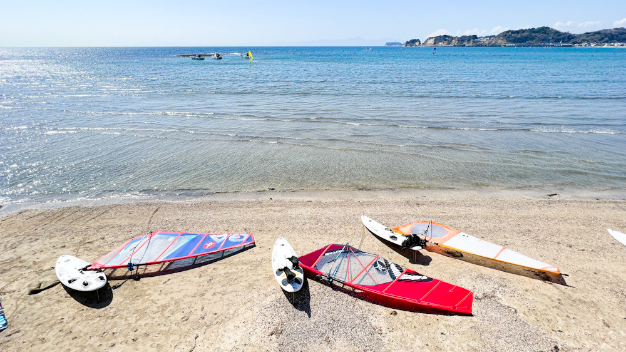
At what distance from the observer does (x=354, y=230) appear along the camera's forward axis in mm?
13102

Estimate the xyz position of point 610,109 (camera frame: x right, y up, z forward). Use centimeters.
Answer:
(3003, 668, 3114)

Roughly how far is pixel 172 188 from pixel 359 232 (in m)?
10.8

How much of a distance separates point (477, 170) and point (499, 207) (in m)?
4.54

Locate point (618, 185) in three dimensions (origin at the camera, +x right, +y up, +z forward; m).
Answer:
(16.57, -0.53, 16.69)

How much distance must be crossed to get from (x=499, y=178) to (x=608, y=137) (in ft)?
43.4

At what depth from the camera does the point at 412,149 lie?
72.1ft

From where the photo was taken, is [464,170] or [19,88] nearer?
[464,170]

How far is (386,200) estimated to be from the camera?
1577 centimetres

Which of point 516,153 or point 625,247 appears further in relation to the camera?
point 516,153

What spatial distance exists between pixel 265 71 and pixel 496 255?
67.1 metres

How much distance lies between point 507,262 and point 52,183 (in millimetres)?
22475

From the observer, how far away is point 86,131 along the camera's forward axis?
26.4 meters

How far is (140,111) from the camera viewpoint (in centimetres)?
3297

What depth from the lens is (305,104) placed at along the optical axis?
35594 mm

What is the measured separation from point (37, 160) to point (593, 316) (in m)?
28.7

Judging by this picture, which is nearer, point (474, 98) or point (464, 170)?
point (464, 170)

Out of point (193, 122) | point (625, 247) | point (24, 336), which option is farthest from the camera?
point (193, 122)

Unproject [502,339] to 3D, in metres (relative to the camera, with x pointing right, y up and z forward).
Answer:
(4.92, -4.24, 7.97)

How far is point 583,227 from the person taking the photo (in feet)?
42.7

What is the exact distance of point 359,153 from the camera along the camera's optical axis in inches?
845

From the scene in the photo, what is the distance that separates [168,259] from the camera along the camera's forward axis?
1070cm

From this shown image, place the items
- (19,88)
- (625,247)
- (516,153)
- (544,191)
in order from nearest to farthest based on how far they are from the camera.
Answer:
(625,247)
(544,191)
(516,153)
(19,88)
